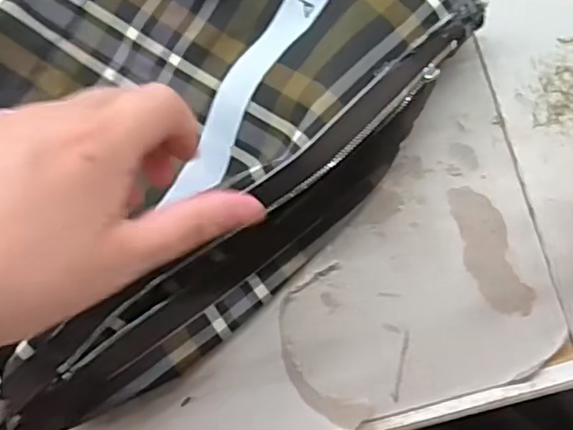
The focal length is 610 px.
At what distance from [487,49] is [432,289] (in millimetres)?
149

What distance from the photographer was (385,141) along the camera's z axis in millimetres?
334

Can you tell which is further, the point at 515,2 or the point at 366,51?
the point at 515,2

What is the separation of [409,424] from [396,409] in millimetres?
11

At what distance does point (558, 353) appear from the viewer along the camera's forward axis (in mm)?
315

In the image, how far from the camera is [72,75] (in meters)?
0.363

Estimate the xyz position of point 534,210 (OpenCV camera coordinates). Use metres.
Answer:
(0.141, -0.003, 0.330)

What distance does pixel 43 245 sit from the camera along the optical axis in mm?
215

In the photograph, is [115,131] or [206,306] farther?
[206,306]

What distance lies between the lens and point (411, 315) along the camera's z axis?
13.05 inches

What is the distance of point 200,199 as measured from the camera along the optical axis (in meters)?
0.246

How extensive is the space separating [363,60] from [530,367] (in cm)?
18.4

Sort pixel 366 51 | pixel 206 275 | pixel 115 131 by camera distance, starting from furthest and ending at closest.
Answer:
1. pixel 206 275
2. pixel 366 51
3. pixel 115 131

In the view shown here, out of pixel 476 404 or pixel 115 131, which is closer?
pixel 115 131

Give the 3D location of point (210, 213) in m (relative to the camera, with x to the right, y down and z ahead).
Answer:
(-0.029, -0.001, 0.246)

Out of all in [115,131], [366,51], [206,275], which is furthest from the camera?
[206,275]

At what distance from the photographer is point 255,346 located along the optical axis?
13.25 inches

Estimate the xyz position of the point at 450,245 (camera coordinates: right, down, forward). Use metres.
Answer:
(0.093, 0.017, 0.335)

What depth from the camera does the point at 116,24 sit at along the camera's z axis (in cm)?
36.4

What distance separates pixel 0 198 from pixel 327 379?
190 millimetres

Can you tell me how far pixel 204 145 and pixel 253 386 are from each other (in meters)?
0.134

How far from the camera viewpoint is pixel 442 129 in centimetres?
34.9

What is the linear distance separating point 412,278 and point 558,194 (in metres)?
0.097
